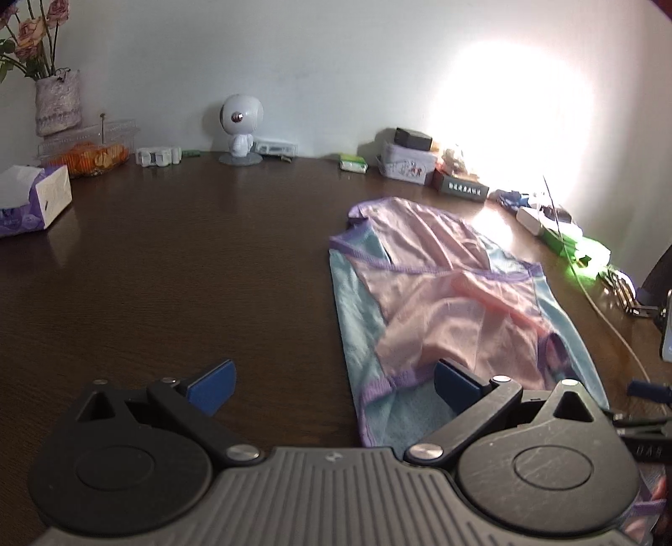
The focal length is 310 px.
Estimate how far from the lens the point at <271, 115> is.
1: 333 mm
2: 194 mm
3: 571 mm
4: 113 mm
3: 571 mm
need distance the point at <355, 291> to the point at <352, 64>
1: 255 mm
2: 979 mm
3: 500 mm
3: 500 mm
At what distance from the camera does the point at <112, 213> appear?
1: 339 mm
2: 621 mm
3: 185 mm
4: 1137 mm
1: 339 mm
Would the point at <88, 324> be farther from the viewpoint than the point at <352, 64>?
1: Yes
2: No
2: No
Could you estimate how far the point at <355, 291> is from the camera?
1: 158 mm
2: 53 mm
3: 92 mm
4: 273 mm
4: 273 mm
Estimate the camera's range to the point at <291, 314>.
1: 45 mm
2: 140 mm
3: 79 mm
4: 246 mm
4: 246 mm
